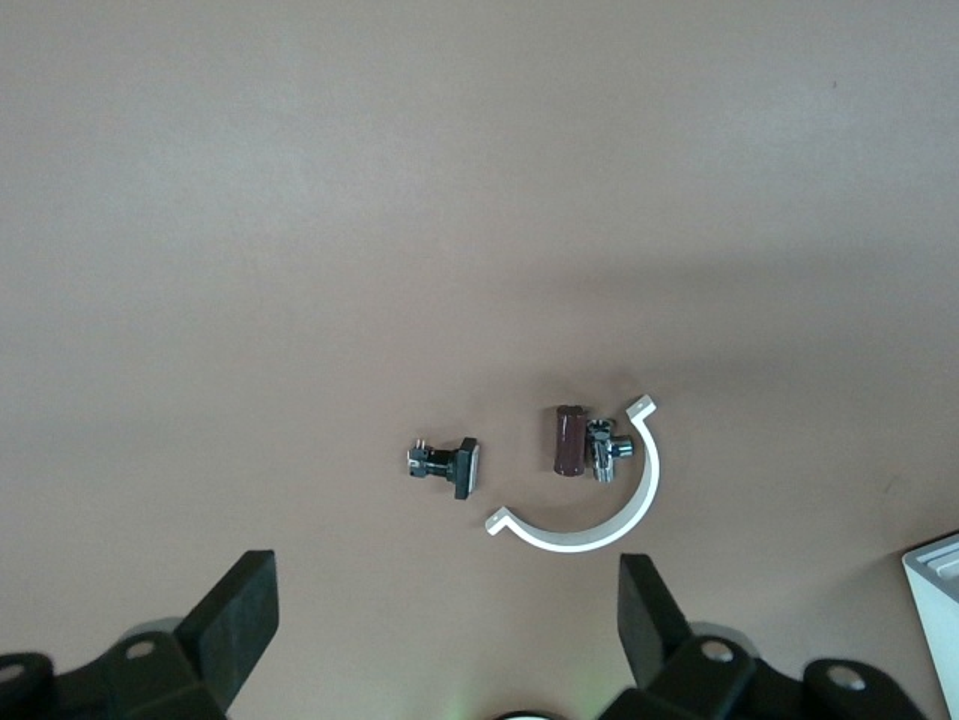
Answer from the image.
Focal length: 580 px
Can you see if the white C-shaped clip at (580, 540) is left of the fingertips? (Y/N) N
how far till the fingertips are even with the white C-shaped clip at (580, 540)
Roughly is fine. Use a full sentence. The remaining forward travel before the fingers are even with the white C-shaped clip at (580, 540) is 15 in.
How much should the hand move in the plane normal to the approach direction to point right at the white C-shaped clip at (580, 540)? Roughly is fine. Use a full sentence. The sideways and vertical offset from the gripper's axis to the white C-shaped clip at (580, 540) is 4 in right and 6 in down.
